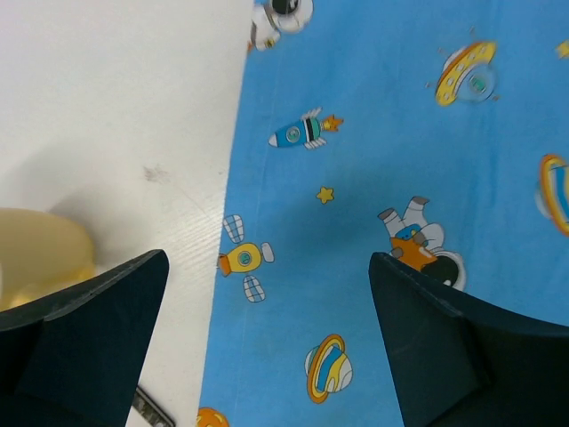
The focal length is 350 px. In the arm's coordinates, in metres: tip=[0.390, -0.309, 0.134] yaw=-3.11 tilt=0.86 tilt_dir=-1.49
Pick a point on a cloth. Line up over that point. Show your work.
Cloth: pixel (402, 131)
Going straight down, the gripper lands at: (283, 238)
Offset right in the picture ≈ 0.084 m
Offset up in the picture ≈ 0.076 m
Picture right, in the arm's axes = (cos(yaw), sin(yaw)) = (cos(-3.11), sin(-3.11)) = (-1.000, -0.032)
Picture up, in the arm's axes = (-sin(yaw), cos(yaw)) = (0.032, -1.000)
Move = offset right × picture right + offset up × picture up = 0.084 × (-1.000, -0.032) + 0.076 × (0.032, -1.000) = (-0.082, -0.079) m
Target = tip + move = (0.390, -0.309) + (-0.082, -0.079) = (0.308, -0.388) m
Distance to move = √((-0.082)² + (-0.079)²) = 0.114 m
Lined up to begin with (within 0.02 m)? 0.114 ≥ 0.02, so no
